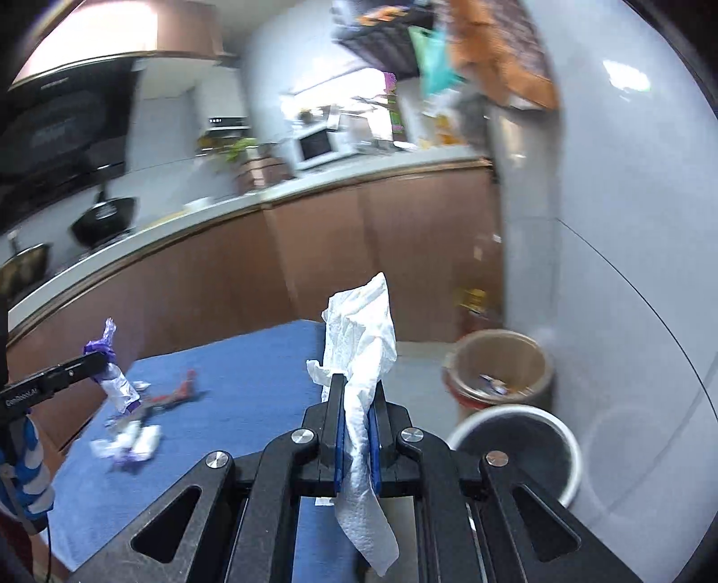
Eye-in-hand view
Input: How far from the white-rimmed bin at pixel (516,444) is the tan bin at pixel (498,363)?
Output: 33 cm
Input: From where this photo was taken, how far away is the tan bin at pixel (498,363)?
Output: 74 cm
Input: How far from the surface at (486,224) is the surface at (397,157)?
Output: 35 cm
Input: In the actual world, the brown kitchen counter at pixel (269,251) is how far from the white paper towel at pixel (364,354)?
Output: 111 cm
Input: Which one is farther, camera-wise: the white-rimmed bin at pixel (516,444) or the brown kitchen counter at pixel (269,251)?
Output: The brown kitchen counter
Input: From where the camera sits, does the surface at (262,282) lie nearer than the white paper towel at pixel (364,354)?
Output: No
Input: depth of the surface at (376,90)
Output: 118 cm
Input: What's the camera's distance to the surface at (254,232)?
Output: 104 cm
